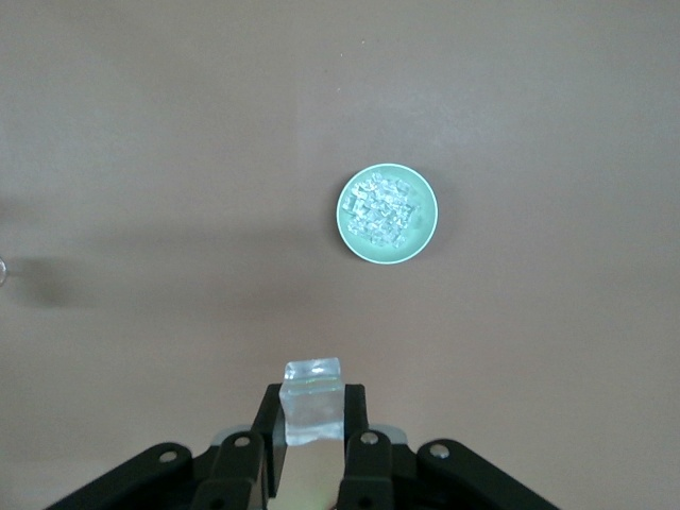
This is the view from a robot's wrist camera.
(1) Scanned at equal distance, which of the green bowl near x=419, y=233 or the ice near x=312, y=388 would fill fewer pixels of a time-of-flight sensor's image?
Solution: the ice
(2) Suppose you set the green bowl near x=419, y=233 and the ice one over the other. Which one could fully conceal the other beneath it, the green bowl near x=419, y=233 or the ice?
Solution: the green bowl
